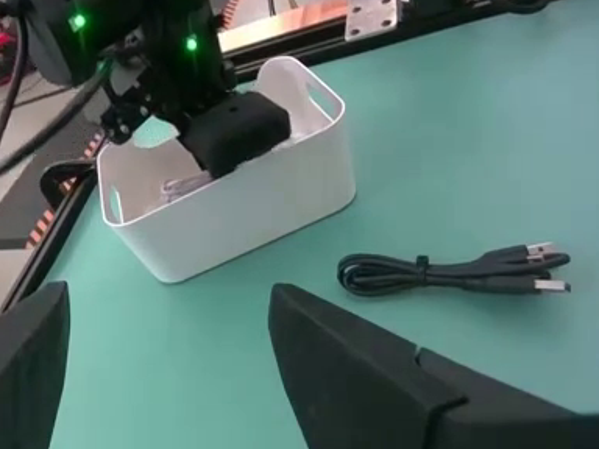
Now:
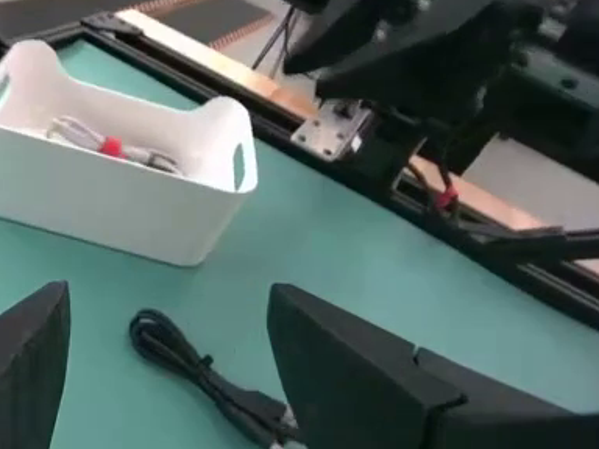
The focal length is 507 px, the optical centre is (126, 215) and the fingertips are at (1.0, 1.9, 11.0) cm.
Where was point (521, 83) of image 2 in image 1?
out of view
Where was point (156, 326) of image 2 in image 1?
[360, 267]
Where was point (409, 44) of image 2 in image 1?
out of view
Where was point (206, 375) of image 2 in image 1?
[431, 273]
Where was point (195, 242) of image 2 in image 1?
[339, 183]
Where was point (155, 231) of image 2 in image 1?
[300, 201]
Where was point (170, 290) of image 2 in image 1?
[348, 232]
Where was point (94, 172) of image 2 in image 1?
[221, 196]
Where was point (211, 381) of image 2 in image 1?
[438, 273]
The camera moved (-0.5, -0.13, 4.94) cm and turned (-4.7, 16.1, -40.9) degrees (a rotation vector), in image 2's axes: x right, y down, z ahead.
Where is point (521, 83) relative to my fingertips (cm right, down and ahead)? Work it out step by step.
In image 1: out of view, so can't triangulate
Depth: about 22.9 cm
Right of the camera: about 18.1 cm
Down from the camera: about -6.0 cm
From the fingertips = (right, down, depth) - fingertips = (18.1, -6.0, 22.9) - (1.0, 1.9, 11.0) = (17.1, -7.9, 11.9) cm
Between the fingers? no
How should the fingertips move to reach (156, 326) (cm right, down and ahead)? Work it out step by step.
In image 1: (360, 267)
Lens distortion: small, but the point shifts too little to triangulate reliably
Depth: about 30.9 cm
Right of the camera = (x - centre x) * depth / focal length = (156 - 126) * 30.9 / 507 = 1.8 cm
Down from the camera = (y - centre y) * depth / focal length = (326 - 215) * 30.9 / 507 = 6.8 cm
From the fingertips = (right, down, depth) - fingertips = (1.8, 6.8, 30.9) - (1.0, 1.9, 11.0) = (0.8, 4.9, 19.9) cm
Between the fingers? no
